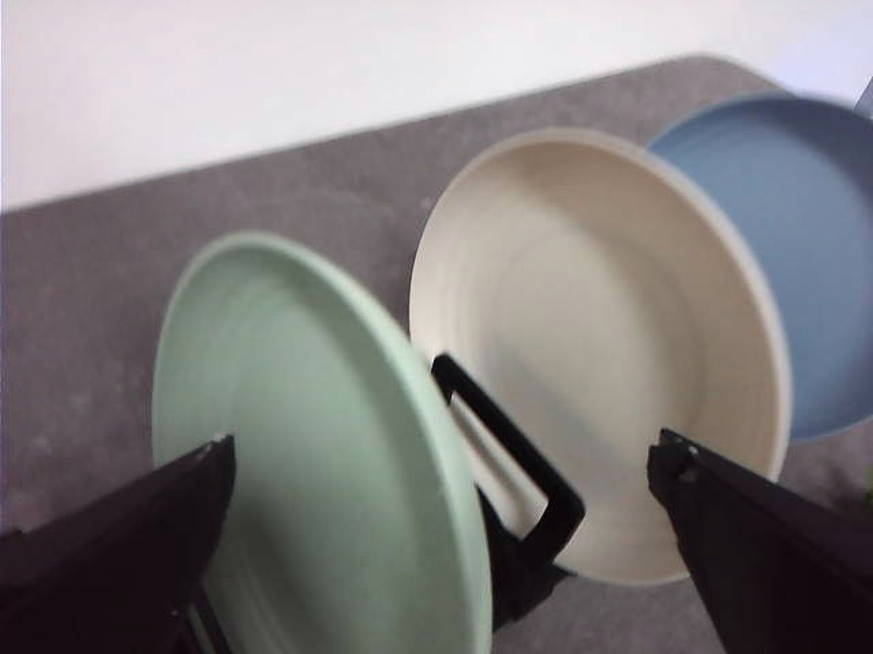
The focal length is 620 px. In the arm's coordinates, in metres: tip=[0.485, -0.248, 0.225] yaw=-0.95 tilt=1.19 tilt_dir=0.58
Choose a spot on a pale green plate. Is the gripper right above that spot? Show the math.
Pale green plate: at (352, 551)
Spot straight below the gripper: (422, 610)
Offset right in the picture ≈ -0.024 m
Offset up in the picture ≈ 0.028 m
Picture right, in the arm's axes = (cos(yaw), sin(yaw)) = (cos(-0.95), sin(-0.95)) = (0.582, -0.813)
Picture up, in the arm's axes = (-sin(yaw), cos(yaw)) = (0.813, 0.582)
Move = offset right × picture right + offset up × picture up = -0.024 × (0.582, -0.813) + 0.028 × (0.813, 0.582) = (0.009, 0.036) m
New position = tip + move = (0.485, -0.248) + (0.009, 0.036) = (0.494, -0.212) m
Length of the move = √(0.009² + 0.036²) = 0.037 m
Lined up (within 0.02 m)? 0.037 ≥ 0.02, so no
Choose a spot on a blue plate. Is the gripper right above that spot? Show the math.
Blue plate: at (783, 162)
Spot straight below the gripper: (422, 610)
Offset right in the picture ≈ 0.202 m
Offset up in the picture ≈ 0.251 m
Picture right, in the arm's axes = (cos(yaw), sin(yaw)) = (cos(-0.95), sin(-0.95)) = (0.582, -0.813)
Picture up, in the arm's axes = (-sin(yaw), cos(yaw)) = (0.813, 0.582)
Move = offset right × picture right + offset up × picture up = 0.202 × (0.582, -0.813) + 0.251 × (0.813, 0.582) = (0.322, -0.018) m
New position = tip + move = (0.485, -0.248) + (0.322, -0.018) = (0.807, -0.266) m
Length of the move = √(0.322² + (-0.018)²) = 0.323 m
Lined up (within 0.02 m)? 0.323 ≥ 0.02, so no
